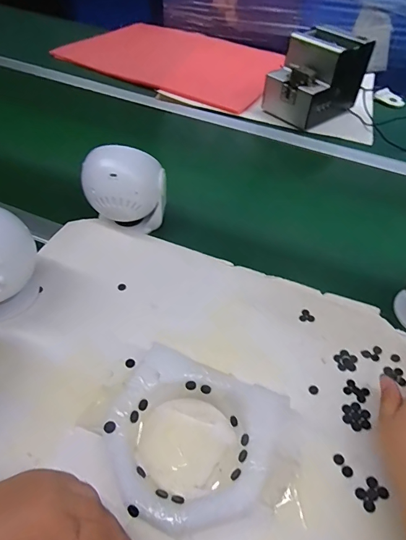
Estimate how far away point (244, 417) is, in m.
0.318
